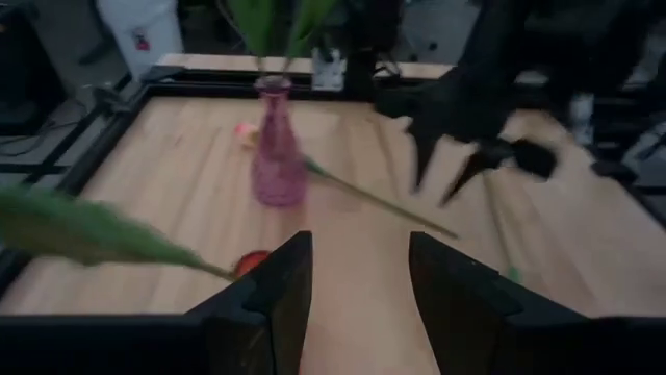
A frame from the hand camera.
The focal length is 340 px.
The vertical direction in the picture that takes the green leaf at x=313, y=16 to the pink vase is down.
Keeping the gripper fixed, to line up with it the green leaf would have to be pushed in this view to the right.
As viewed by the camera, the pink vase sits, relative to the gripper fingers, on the left.
